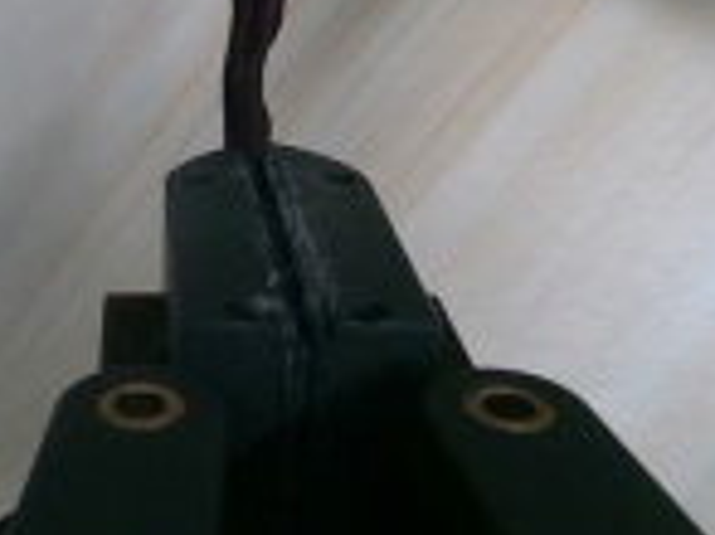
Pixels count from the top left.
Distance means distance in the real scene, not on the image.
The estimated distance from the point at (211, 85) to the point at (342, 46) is 1.9cm.
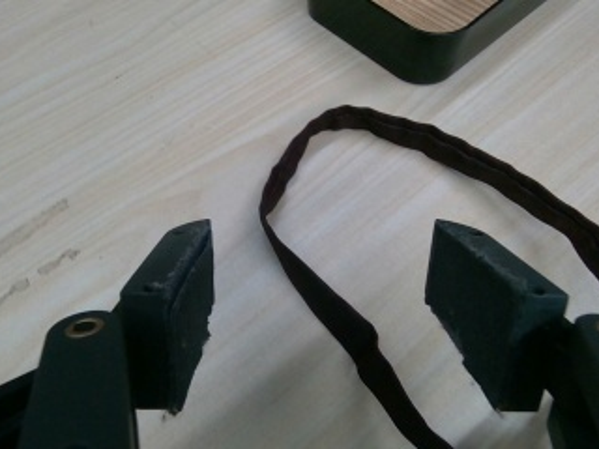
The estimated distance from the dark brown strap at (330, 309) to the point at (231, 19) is 17.8cm.
